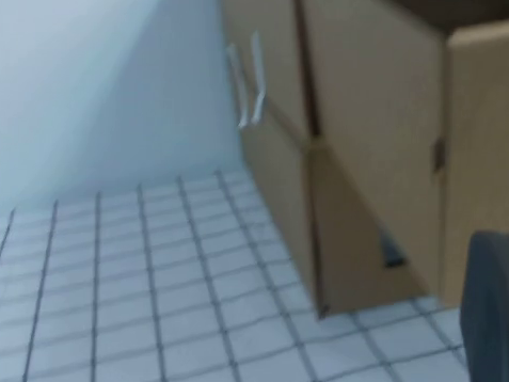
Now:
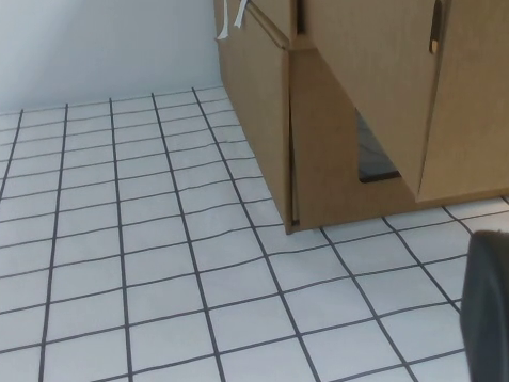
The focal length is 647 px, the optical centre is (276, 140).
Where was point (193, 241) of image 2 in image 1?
[227, 331]
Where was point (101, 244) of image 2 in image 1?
[139, 337]
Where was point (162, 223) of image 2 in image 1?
[196, 313]
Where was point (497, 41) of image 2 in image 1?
[497, 165]
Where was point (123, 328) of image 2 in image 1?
out of view
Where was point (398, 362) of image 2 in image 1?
out of view
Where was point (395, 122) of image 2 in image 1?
[411, 230]
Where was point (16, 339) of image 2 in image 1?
out of view
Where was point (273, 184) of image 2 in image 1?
[301, 266]
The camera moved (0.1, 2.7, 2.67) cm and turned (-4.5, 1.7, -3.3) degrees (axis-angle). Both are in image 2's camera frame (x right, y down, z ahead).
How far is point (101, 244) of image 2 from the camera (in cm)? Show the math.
In image 1: (139, 337)
Lens distortion: small
Corrected for the turn = (139, 337) rotated by (4.5, -1.7, 3.3) degrees = (112, 275)
Disparity in y = 275 - 244 = 31 px
Pixels from centre = 275 - 140 = 135 px
Depth = (focal length × move down - pixels from centre × move ahead) / disparity = (647 × 2.7 - 135 × 2.67) / 31 = (1746.9 - 360.45) / 31 = 1386.45 / 31 = 44.7 cm
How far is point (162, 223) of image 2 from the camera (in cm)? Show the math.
In image 1: (196, 313)
Lens distortion: small
Corrected for the turn = (196, 313) rotated by (4.5, -1.7, 3.3) degrees = (170, 255)
Disparity in y = 255 - 223 = 32 px
Pixels from centre = 255 - 140 = 115 px
Depth = (focal length × move down - pixels from centre × move ahead) / disparity = (647 × 2.7 - 115 × 2.67) / 32 = (1746.9 - 307.05) / 32 = 1439.85 / 32 = 45.0 cm
